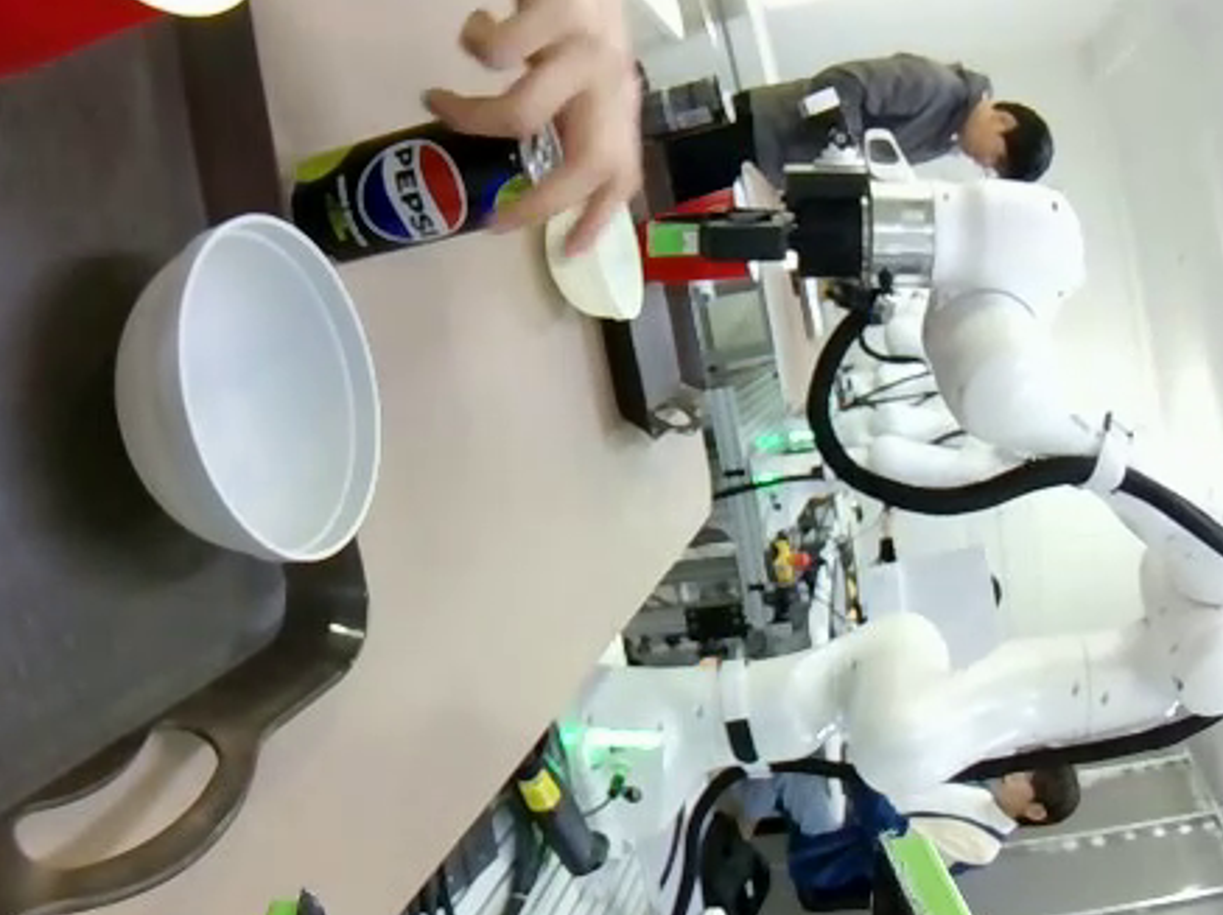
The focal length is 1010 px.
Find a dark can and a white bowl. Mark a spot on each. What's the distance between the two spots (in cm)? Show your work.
Dark can: at (426, 186), depth ≈ 40.5 cm
White bowl: at (244, 362), depth ≈ 36.0 cm
Difference in the image plane ≈ 10.0 cm
Depth difference = 40.5 - 36.0 = 4.5 cm
Distance = √(difference in the image plane² + depth difference²) = √(10.0² + 4.5²) = 11.0 cm
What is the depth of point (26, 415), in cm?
28.4
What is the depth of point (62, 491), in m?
0.297
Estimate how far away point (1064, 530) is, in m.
4.111
